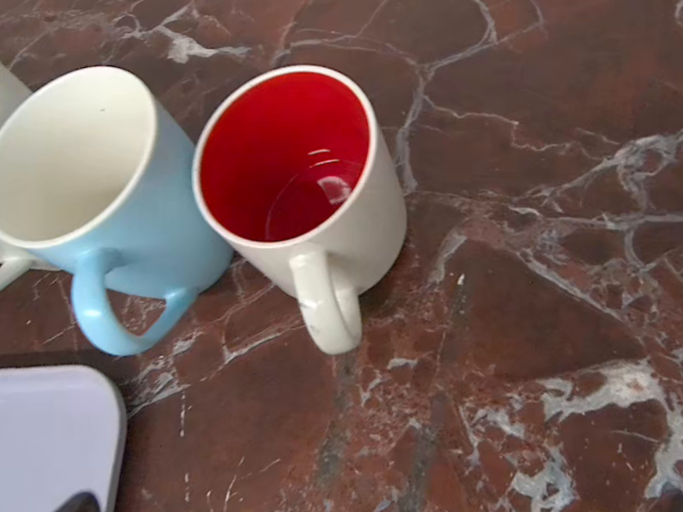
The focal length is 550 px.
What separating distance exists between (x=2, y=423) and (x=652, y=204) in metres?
0.36

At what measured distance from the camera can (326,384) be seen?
28.2 centimetres

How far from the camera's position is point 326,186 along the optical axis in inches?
12.30

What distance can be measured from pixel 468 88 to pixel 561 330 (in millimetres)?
143

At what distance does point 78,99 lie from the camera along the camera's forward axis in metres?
0.26

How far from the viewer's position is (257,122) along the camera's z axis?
267 millimetres

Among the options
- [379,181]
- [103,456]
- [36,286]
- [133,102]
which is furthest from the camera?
[36,286]

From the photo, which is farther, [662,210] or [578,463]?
[662,210]

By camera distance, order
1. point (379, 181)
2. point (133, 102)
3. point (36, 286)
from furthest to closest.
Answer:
point (36, 286) → point (133, 102) → point (379, 181)

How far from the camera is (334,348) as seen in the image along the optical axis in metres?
0.24

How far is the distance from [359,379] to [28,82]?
13.51 inches

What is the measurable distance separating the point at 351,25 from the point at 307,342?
0.657ft

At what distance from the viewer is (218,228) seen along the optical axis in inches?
9.19

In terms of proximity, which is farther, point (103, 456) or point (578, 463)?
point (103, 456)

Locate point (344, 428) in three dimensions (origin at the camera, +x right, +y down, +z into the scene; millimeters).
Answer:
(3, 75, 272)

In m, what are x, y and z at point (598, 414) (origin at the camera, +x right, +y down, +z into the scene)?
(0.114, 0.064, 0.243)

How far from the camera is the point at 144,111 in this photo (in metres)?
0.26

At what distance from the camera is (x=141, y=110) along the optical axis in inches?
10.08

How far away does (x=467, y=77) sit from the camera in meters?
0.32

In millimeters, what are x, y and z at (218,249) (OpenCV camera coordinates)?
(-65, -4, 302)

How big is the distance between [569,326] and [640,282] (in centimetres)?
3.9

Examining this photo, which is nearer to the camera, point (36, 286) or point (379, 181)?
point (379, 181)

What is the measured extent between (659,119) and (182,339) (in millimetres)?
281
